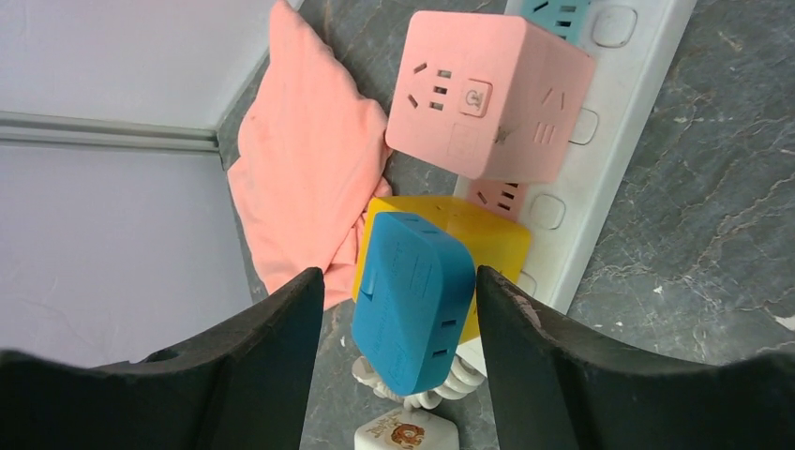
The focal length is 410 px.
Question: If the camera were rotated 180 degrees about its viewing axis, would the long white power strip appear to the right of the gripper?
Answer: No.

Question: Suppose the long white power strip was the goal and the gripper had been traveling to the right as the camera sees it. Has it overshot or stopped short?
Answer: Stopped short.

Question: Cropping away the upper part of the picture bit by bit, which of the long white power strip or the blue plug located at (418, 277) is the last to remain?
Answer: The blue plug.

